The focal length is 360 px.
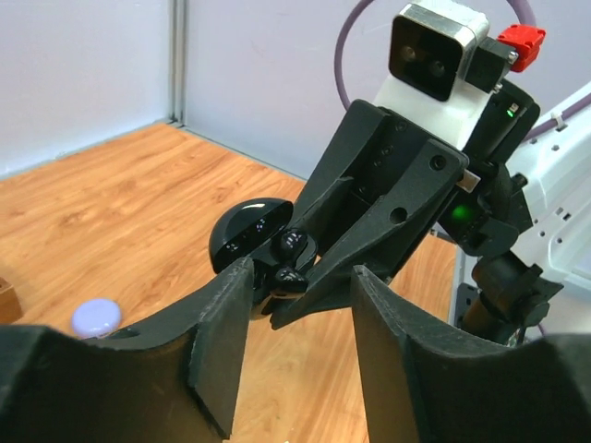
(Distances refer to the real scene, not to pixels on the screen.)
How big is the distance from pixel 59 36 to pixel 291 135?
1.512 ft

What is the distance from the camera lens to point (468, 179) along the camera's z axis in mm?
191

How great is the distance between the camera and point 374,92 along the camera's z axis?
0.714m

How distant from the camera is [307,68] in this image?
0.744 meters

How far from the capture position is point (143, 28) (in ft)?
2.402

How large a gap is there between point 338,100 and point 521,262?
489 millimetres

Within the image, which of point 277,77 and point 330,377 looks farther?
point 277,77

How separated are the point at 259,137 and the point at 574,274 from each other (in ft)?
2.385

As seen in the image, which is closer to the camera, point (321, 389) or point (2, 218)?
point (321, 389)

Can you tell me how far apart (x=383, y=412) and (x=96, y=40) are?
785 mm

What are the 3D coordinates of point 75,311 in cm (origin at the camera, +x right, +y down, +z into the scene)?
(-24.7, 9.5, 39.0)

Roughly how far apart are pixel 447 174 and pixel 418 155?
0.017 metres

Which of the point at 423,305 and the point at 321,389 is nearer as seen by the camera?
the point at 321,389

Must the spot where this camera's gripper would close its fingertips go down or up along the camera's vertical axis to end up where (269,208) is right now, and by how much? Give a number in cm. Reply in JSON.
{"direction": "up", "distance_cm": 2.6}

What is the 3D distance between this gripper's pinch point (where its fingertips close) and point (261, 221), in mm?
26

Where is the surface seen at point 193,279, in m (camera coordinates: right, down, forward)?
(-0.146, 0.074, 0.487)

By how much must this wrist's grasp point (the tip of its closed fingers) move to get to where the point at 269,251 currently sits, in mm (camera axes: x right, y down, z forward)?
(-13, -7, 6)

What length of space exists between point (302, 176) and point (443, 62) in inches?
27.63

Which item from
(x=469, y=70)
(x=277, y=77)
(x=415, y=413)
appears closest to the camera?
(x=415, y=413)

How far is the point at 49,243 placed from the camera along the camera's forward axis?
0.482 metres

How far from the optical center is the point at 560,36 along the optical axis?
0.563 meters

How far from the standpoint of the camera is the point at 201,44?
81.2 cm

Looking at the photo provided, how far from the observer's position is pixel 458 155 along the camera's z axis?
7.04 inches

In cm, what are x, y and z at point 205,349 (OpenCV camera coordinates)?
(-2.1, 2.8, 8.0)

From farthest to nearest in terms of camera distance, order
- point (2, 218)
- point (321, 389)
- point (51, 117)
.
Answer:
point (51, 117) → point (2, 218) → point (321, 389)

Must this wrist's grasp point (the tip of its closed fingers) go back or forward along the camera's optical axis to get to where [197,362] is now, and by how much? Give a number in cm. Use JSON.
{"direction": "back", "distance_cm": 7.5}

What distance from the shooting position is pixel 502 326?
45.3 centimetres
